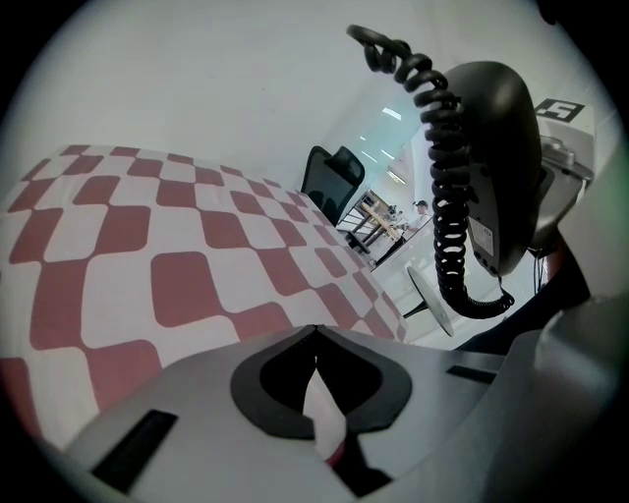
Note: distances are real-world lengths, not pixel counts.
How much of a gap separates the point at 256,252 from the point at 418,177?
131.80 inches

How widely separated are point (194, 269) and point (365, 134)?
160.3 cm

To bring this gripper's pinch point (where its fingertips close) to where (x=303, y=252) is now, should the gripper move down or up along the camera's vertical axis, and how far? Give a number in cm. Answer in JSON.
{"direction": "up", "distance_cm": 5.3}

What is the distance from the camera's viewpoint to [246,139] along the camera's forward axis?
72.6cm

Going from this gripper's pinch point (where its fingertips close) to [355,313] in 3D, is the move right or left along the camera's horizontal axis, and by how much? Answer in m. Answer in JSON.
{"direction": "right", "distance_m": 0.069}

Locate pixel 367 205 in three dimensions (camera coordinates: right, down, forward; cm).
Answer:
(100.3, -87.5, 261.1)

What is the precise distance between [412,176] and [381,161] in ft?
4.878

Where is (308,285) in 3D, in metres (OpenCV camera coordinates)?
(-0.008, 0.053, 0.235)

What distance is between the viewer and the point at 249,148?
0.782 meters

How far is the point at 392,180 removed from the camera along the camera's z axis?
2.656 metres

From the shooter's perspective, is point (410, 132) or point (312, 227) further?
point (410, 132)

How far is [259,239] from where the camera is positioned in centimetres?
24.0

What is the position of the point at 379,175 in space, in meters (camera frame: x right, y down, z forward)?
(0.898, -1.045, 1.773)

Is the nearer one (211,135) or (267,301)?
(267,301)

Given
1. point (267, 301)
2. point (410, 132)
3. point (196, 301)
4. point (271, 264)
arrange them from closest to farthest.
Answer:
point (196, 301) < point (267, 301) < point (271, 264) < point (410, 132)

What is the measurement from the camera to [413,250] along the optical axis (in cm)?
163.1

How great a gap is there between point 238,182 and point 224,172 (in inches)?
2.03

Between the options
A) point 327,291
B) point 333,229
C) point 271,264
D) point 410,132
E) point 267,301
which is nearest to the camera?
point 267,301

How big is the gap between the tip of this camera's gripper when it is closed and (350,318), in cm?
15.3

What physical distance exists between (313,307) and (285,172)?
115.5cm

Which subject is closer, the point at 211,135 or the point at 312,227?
the point at 312,227

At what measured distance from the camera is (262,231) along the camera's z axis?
26.0 centimetres

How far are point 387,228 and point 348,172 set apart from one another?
1.788 meters

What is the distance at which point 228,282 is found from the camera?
0.156 m

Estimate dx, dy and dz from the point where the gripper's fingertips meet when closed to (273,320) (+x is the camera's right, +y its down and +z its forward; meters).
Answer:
(-0.053, 0.025, 0.049)

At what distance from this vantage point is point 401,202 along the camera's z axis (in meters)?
2.677

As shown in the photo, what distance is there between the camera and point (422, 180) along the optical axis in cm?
230.4
